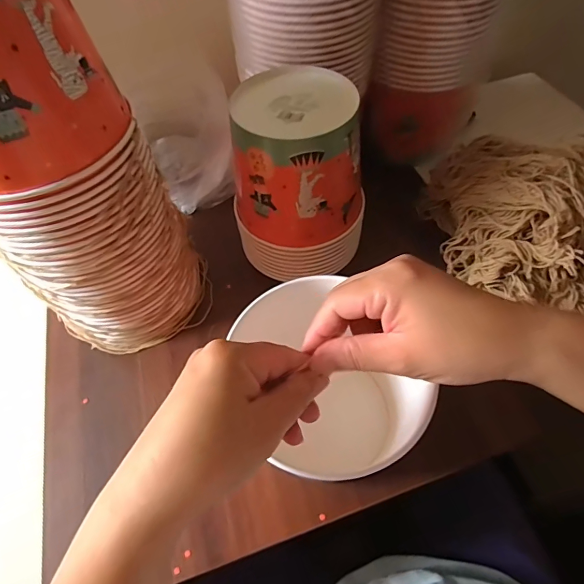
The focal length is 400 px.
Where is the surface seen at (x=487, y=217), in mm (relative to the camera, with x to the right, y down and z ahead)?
(241, -92, 488)

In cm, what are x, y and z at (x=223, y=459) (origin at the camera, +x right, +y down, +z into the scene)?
(-3.2, 8.0, 18.9)

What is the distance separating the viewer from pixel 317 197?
41.1cm

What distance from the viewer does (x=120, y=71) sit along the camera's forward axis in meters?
0.54

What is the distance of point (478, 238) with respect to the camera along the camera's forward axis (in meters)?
0.49

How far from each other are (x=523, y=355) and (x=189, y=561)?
326 millimetres

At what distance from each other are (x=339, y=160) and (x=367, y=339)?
0.738ft

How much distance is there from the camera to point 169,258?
1.398 ft

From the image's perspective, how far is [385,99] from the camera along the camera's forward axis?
52.7 centimetres

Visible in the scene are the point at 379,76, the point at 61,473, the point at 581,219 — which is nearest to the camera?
the point at 61,473

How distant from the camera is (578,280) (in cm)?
48.8

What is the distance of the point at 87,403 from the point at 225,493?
1.041 ft

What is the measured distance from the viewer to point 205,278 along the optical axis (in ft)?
1.72

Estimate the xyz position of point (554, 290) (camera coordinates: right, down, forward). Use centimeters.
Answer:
(31.1, -0.2, 46.9)

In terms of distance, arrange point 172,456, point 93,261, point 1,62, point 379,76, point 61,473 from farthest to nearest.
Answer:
point 379,76 → point 61,473 → point 93,261 → point 1,62 → point 172,456

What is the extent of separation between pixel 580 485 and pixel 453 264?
0.53 metres

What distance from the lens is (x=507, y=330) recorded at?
0.20 metres

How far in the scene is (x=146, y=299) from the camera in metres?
0.42

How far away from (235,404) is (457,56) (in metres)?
0.48

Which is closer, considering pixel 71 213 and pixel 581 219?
pixel 71 213

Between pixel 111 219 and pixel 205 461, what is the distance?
23.6 centimetres

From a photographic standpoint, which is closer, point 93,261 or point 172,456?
point 172,456

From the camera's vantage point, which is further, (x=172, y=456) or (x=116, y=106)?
(x=116, y=106)
